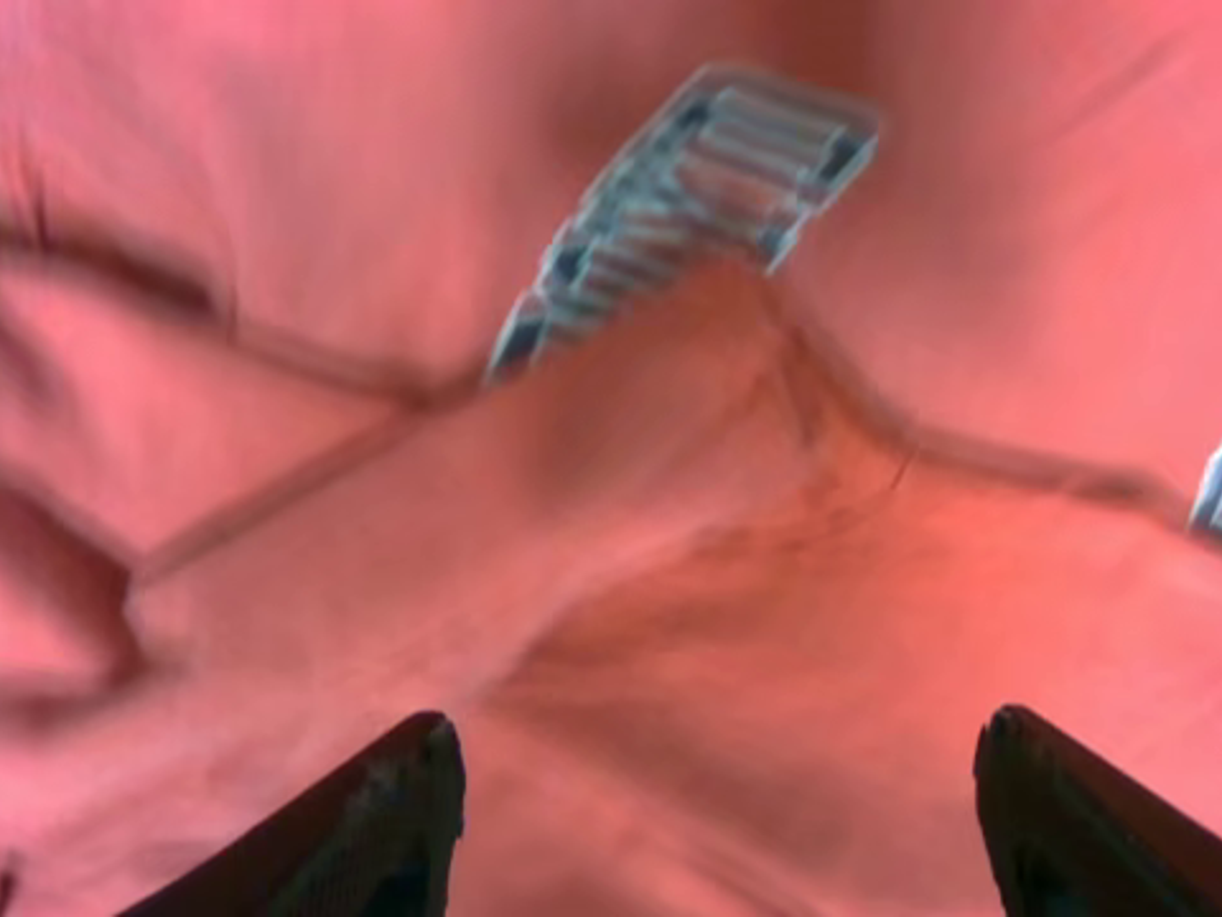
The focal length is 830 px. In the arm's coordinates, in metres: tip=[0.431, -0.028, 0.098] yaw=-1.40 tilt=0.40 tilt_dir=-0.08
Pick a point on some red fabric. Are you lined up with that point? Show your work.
Red fabric: pixel (793, 533)
Going straight down, the gripper lands at: (672, 566)
Gap right in the picture ≈ 0.030 m
Gap up in the picture ≈ 0.008 m
Picture right, in the arm's axes = (cos(yaw), sin(yaw)) = (cos(-1.40), sin(-1.40)) = (0.170, -0.985)
Picture up, in the arm's axes = (-sin(yaw), cos(yaw)) = (0.985, 0.170)
Move = gap right × picture right + gap up × picture up = 0.030 × (0.170, -0.985) + 0.008 × (0.985, 0.170) = (0.013, -0.028) m
Target = tip + move = (0.431, -0.028) + (0.013, -0.028) = (0.444, -0.056) m
Length of the move = √(0.013² + (-0.028)²) = 0.031 m
Lined up (within 0.02 m)? 0.031 ≥ 0.02, so no
